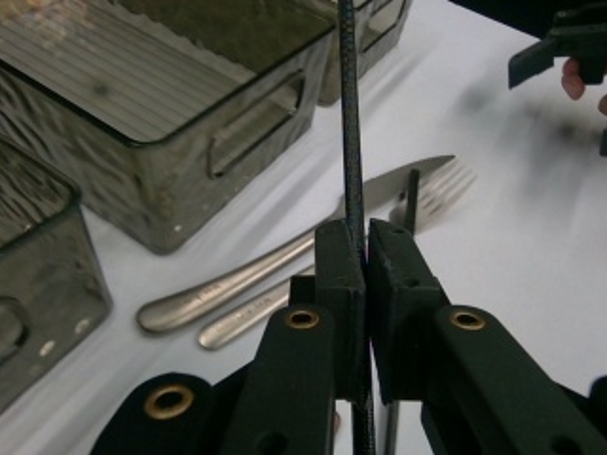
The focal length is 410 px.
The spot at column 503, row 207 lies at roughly 11 inches from the camera.
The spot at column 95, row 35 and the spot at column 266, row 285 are 10 inches apart.
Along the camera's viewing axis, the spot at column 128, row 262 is 8 inches out.
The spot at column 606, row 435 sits 2 inches from the camera.
